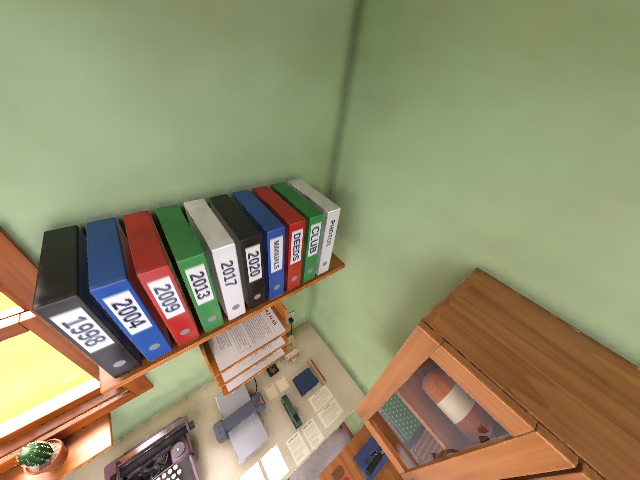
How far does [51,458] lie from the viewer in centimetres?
76.5

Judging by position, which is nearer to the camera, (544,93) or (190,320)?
(544,93)

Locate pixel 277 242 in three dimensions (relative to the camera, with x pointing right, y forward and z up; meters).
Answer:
(-0.117, 0.615, -0.007)

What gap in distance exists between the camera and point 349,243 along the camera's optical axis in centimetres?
101.0

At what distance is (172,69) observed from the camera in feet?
1.56

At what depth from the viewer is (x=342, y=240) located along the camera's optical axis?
1.04m

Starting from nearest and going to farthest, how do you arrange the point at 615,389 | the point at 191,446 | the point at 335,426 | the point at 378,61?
the point at 615,389, the point at 378,61, the point at 191,446, the point at 335,426

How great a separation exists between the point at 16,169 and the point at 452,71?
3.014 feet

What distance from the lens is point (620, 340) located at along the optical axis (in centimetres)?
44.4

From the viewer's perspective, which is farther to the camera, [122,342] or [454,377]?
[122,342]

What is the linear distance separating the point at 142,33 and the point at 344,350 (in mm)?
1515

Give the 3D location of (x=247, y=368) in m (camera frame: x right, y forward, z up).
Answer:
(-0.303, 0.939, -0.538)

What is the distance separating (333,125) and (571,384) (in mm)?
884

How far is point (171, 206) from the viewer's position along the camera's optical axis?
607 mm

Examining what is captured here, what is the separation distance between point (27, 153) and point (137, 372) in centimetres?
51.5

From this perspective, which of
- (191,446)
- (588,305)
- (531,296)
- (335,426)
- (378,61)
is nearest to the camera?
(588,305)

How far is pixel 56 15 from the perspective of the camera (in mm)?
360

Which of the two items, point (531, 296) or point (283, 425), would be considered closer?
point (531, 296)

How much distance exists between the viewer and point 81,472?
0.96m

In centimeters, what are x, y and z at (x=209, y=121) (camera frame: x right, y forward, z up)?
(-28.1, 57.1, 30.2)

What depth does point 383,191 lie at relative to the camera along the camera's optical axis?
2.540 ft

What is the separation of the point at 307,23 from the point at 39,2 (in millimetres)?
505

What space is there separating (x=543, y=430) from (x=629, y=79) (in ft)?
1.81
